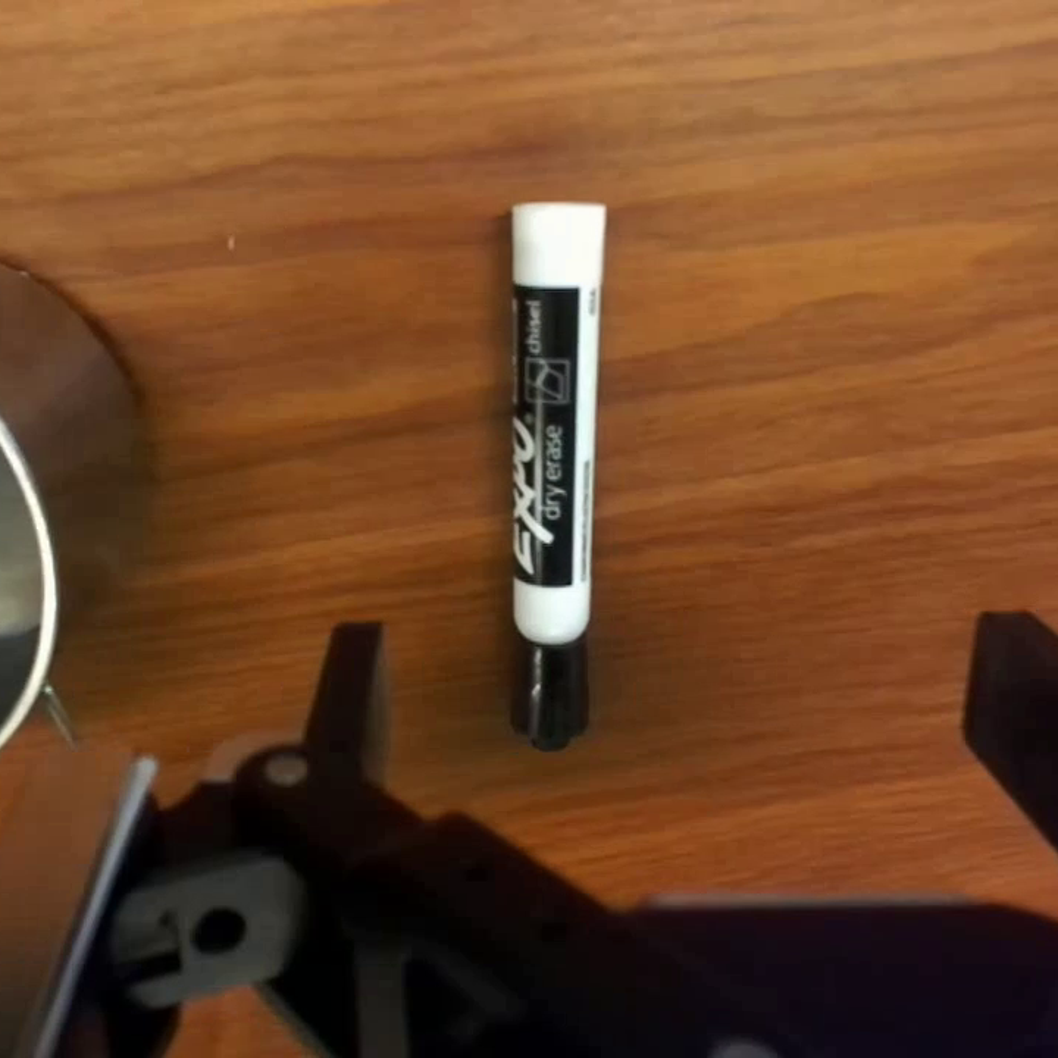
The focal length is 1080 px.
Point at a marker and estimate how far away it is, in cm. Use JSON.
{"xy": [557, 225], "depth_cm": 20.9}
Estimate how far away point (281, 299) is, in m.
0.228
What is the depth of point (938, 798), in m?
0.273
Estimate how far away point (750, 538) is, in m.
0.249
